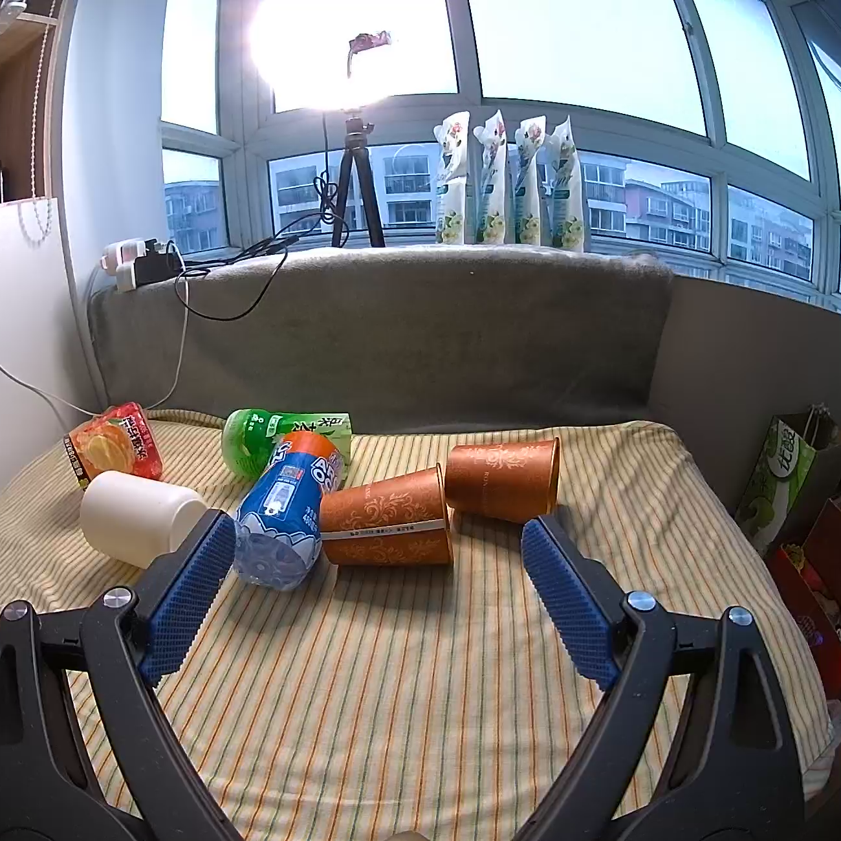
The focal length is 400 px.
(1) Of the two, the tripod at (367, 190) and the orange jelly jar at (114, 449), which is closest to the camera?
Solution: orange jelly jar
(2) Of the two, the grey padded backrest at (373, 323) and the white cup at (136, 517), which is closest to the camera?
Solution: white cup
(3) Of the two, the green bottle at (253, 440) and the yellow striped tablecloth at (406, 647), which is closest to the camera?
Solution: yellow striped tablecloth
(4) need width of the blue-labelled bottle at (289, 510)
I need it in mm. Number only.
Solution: 52
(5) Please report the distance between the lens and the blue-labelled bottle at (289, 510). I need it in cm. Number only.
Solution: 24.9
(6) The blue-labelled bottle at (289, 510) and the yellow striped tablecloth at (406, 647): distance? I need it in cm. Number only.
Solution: 11.4
